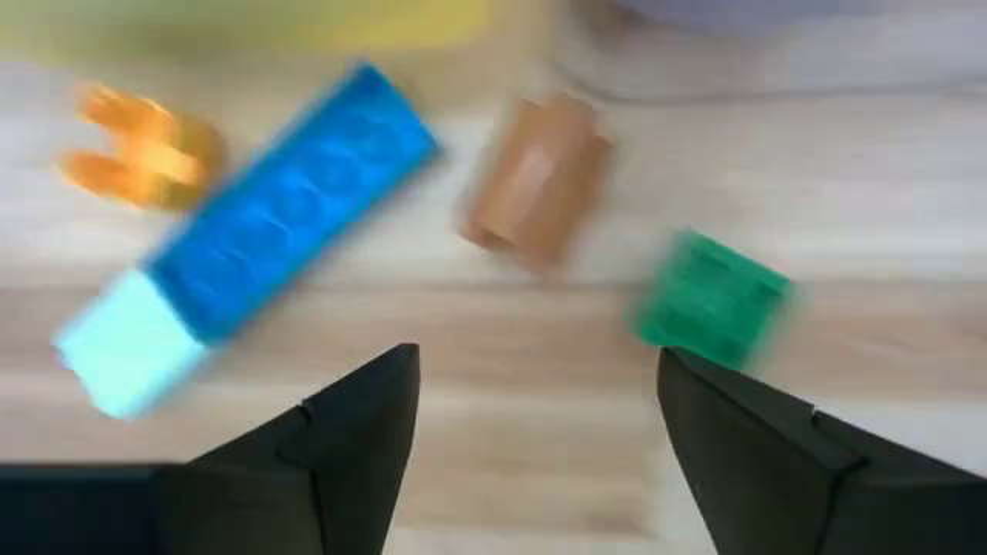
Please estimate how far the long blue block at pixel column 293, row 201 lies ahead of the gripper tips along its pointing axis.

5.4 cm

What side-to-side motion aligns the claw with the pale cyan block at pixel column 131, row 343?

12.5 cm left

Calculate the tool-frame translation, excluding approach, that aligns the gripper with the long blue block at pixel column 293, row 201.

7.1 cm left / 2.5 cm up

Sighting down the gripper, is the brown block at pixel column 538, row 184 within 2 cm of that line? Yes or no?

no

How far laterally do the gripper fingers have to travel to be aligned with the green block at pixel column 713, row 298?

4.5 cm right

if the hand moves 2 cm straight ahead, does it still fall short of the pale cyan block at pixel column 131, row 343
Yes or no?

yes

